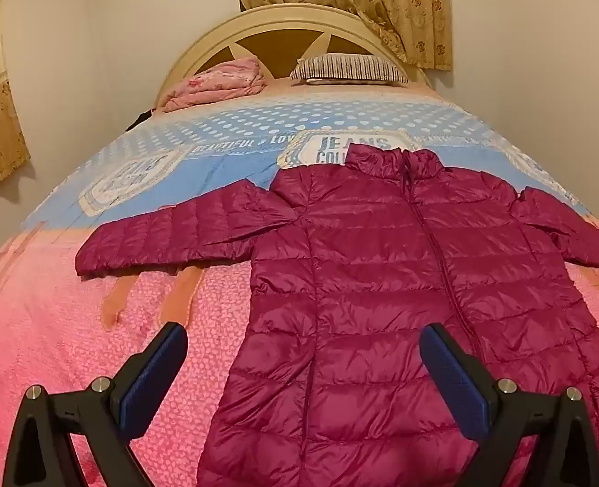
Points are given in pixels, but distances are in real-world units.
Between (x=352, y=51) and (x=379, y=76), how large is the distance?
1.221ft

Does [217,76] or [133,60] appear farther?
[133,60]

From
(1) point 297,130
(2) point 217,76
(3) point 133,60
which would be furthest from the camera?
(3) point 133,60

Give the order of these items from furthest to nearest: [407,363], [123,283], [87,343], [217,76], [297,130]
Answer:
[217,76]
[297,130]
[123,283]
[87,343]
[407,363]

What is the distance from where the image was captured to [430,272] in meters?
0.281

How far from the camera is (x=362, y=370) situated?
8.19 inches

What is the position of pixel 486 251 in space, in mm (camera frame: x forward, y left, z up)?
(296, -237, -11)

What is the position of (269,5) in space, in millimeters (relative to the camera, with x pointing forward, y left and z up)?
(1295, 199, 1525)

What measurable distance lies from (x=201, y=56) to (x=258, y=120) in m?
1.227

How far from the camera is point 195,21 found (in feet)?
4.482

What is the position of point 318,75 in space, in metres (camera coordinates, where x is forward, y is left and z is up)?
(1.325, -0.101, 0.917)

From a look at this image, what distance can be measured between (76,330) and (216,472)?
269 mm

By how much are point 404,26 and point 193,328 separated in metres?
1.958

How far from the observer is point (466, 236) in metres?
0.322

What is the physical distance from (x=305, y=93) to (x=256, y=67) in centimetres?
59.7

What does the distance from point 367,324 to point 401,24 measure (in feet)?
6.259

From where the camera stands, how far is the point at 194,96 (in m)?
1.260

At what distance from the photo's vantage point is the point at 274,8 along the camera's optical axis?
4.278ft

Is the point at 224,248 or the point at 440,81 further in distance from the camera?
the point at 440,81

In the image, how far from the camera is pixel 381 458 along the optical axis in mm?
153

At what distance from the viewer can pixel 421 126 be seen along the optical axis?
2.402ft

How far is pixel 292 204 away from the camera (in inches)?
16.05

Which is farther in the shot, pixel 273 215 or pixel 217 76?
pixel 217 76
